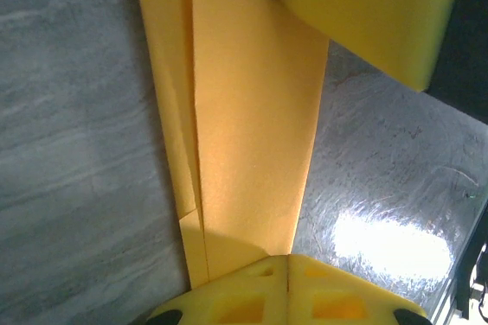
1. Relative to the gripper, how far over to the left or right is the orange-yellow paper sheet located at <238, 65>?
left 1.0 centimetres
